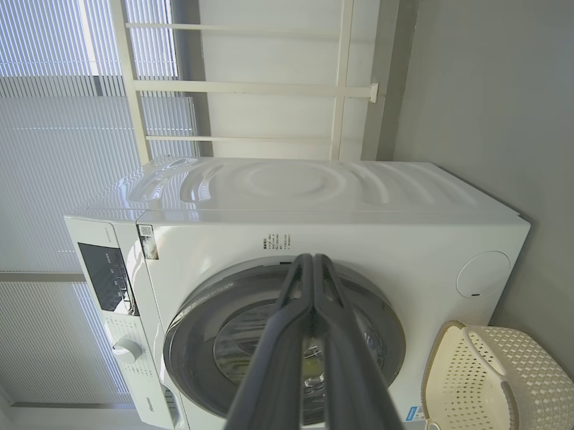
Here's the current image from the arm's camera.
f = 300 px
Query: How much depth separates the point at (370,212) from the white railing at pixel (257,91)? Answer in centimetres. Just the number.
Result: 64.1
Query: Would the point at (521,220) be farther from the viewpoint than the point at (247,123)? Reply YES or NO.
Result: NO
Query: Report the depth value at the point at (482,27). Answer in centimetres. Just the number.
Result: 62.5
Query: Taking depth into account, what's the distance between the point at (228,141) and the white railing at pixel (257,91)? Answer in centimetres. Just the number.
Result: 24.3
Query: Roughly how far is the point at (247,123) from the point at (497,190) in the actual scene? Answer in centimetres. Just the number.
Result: 94.1
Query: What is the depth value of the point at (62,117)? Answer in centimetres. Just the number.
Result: 132.9
